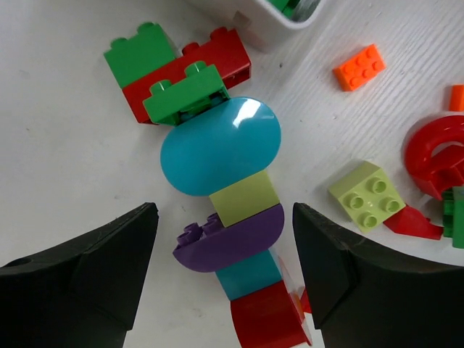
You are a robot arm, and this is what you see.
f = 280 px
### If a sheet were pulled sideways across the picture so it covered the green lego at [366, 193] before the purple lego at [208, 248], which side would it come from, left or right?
right

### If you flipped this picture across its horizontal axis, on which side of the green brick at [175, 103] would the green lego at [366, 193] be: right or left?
right

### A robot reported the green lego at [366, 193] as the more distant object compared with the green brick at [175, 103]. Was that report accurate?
yes

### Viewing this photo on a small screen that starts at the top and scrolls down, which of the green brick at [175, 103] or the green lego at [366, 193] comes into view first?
the green brick

